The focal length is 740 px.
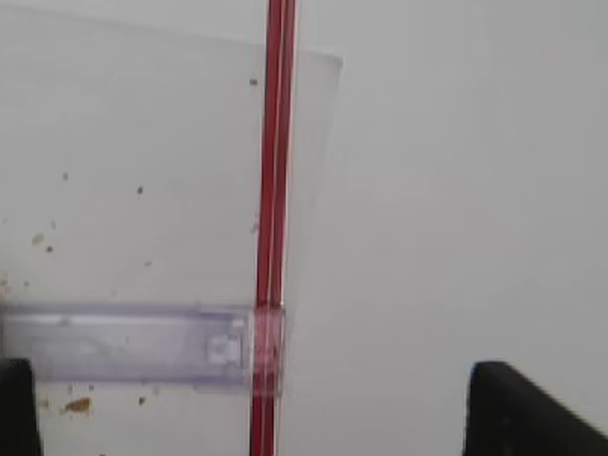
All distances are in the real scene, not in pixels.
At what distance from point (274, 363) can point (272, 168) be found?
0.082 m

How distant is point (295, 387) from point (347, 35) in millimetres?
146

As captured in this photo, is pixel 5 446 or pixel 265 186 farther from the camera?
pixel 265 186

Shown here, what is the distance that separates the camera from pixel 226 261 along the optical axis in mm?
298

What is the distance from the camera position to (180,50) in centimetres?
27.8

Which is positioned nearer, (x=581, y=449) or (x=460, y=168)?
(x=581, y=449)

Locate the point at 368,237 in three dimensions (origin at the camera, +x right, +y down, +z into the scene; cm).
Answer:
(2.6, 0.4, 30.2)

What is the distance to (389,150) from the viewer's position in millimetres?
295

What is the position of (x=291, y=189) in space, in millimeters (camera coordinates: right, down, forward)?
(-5, -15, 295)

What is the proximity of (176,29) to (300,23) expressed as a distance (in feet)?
0.155

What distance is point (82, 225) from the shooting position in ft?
0.949

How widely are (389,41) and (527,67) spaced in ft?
0.180

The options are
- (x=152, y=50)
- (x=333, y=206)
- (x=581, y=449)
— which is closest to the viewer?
(x=581, y=449)

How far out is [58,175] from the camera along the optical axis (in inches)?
11.18

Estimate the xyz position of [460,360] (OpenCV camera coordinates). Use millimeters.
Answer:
(66, 56, 318)

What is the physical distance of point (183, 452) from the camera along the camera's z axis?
314 mm

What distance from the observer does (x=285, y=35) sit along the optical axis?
0.281m

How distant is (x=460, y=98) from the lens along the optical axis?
0.964ft

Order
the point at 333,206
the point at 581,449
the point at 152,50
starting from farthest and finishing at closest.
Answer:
1. the point at 333,206
2. the point at 152,50
3. the point at 581,449

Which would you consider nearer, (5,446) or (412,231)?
(5,446)

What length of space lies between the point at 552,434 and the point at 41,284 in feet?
0.788

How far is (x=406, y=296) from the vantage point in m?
0.309

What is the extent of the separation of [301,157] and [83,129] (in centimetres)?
8.6
